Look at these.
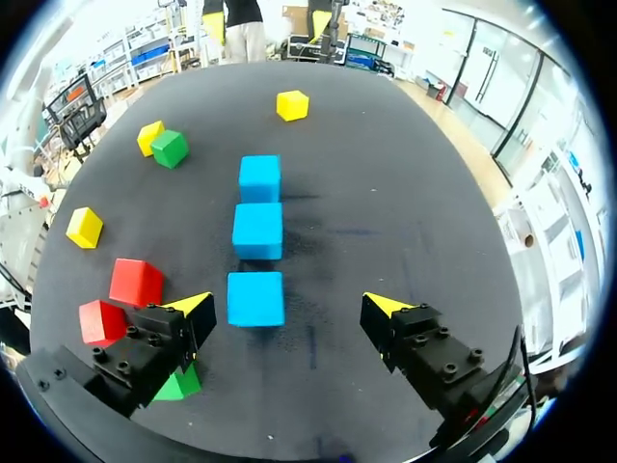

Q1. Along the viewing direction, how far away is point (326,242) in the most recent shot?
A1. Around 6.2 inches

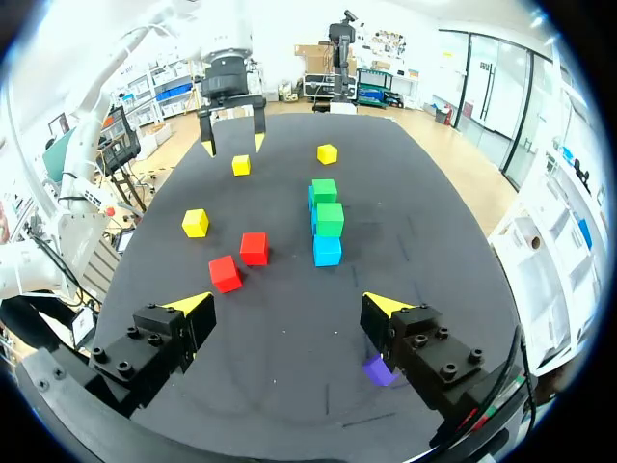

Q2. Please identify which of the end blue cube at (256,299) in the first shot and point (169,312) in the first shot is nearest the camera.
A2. Point (169,312) in the first shot

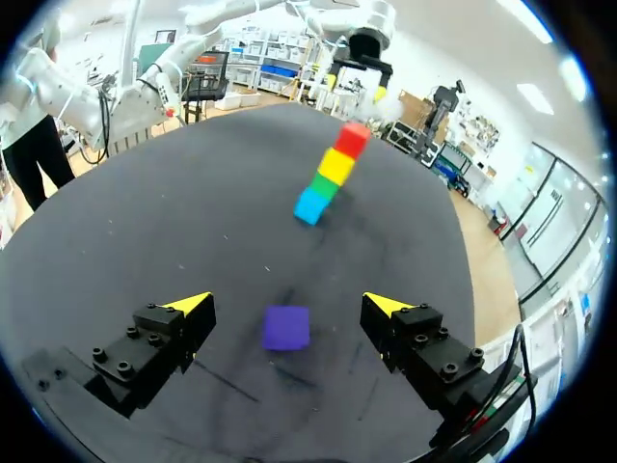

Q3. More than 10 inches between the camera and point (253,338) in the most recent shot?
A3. No

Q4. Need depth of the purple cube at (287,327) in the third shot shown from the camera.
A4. Around 5.2 inches

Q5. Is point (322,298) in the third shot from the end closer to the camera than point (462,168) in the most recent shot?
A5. Yes

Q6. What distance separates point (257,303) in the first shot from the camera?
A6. Around 4.0 inches

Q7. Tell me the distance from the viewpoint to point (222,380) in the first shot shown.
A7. Around 3.9 inches

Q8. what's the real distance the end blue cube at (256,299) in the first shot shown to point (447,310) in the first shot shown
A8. Around 6.3 inches

